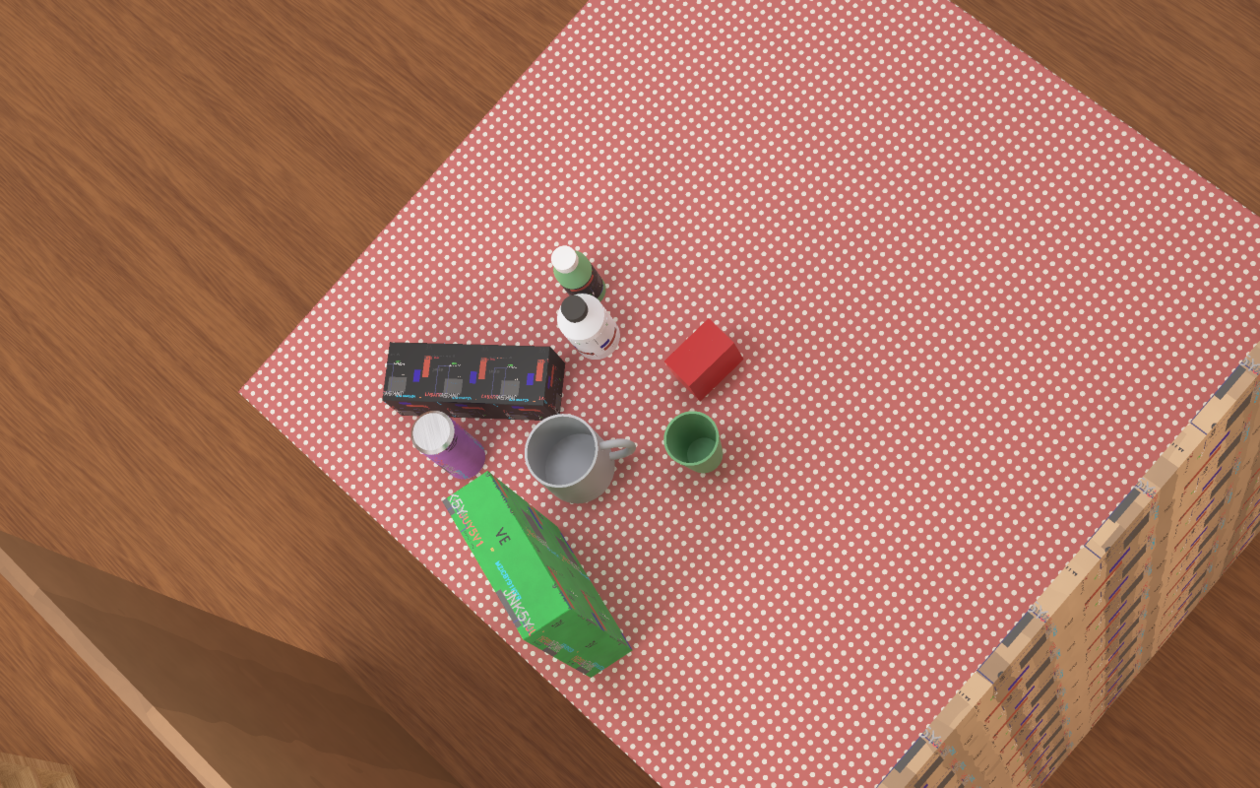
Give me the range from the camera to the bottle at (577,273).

2.38 m

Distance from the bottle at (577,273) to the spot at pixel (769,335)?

0.24 m

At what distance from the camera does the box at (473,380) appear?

2.40 m

